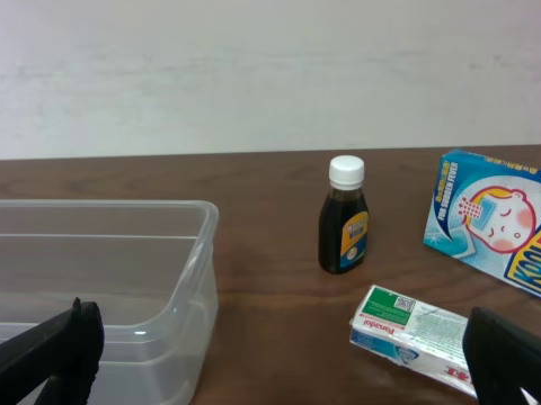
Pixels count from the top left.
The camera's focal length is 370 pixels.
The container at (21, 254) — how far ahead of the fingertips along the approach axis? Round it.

21 centimetres

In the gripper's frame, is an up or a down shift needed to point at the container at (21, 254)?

down

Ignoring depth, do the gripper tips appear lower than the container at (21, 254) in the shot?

yes

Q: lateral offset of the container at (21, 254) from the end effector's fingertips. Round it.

24 centimetres to the left

